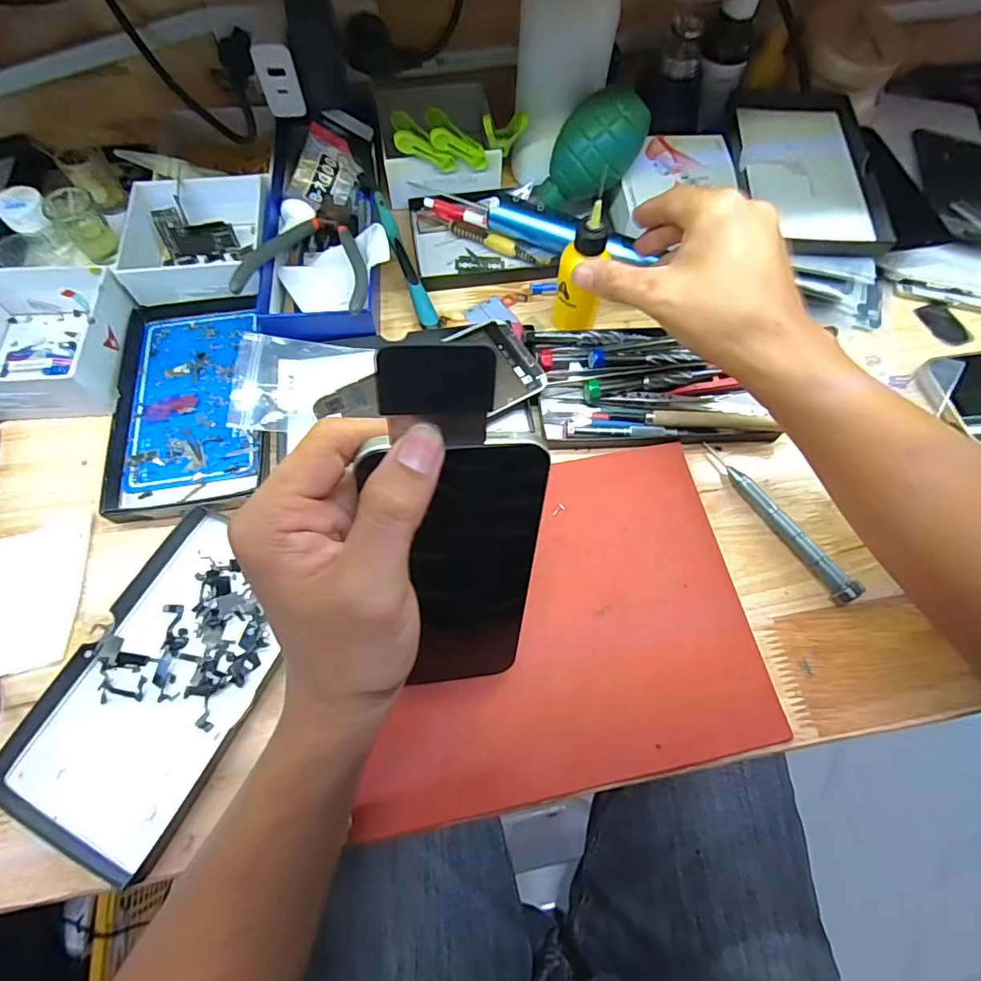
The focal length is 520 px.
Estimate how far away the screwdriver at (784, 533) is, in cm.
34.3
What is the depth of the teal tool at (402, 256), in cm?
41.2
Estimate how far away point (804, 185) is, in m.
0.425
